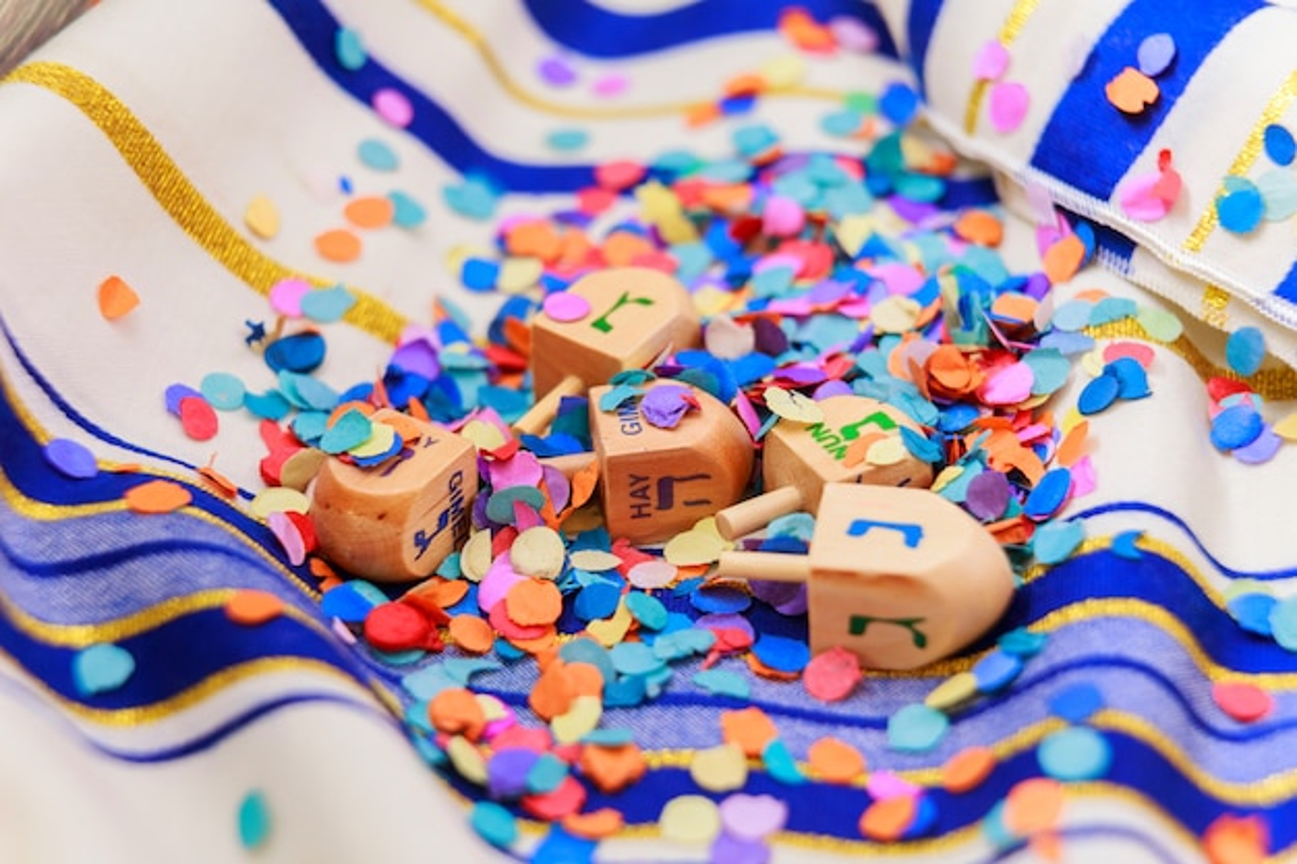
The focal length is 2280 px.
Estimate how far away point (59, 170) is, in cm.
34.9
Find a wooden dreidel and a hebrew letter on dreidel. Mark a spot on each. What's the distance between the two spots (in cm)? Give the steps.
Wooden dreidel: pixel (891, 574), depth ≈ 30.8 cm
Hebrew letter on dreidel: pixel (898, 527), depth ≈ 31.6 cm
Offset across the image ≈ 0.6 cm
Depth offset = 31.6 − 30.8 = 0.8 cm
Straight-line distance = √(offset across the image² + depth offset²) = √(0.6² + 0.8²) = 1.0 cm
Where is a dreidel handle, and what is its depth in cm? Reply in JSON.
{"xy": [763, 566], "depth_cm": 32.3}
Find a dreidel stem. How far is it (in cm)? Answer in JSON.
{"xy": [759, 512], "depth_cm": 33.7}
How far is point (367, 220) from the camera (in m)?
0.400
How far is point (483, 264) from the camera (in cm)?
40.8
